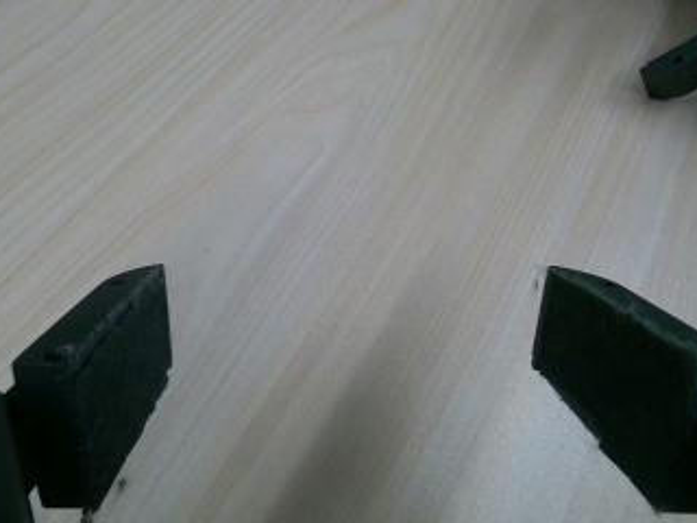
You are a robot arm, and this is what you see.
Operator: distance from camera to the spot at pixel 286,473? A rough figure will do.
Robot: 5 inches
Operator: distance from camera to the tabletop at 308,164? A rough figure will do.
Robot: 7 inches
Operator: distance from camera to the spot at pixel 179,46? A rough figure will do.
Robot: 8 inches
